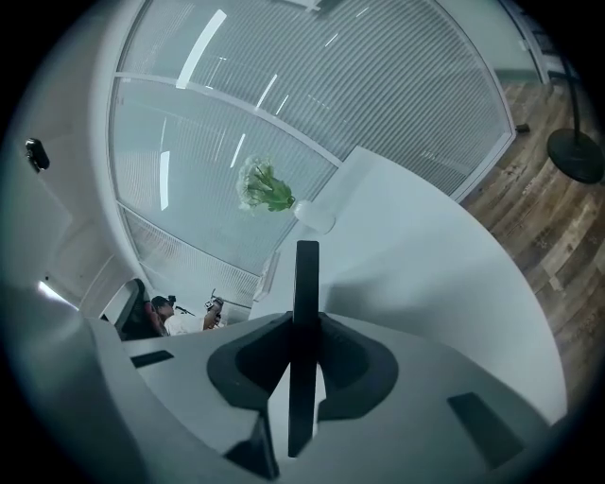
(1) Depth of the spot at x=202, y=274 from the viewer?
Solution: Roughly 128.8 centimeters.
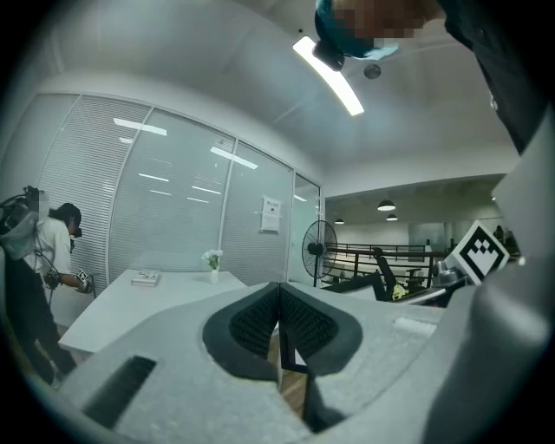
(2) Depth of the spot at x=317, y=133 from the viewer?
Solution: Roughly 225.1 centimeters.
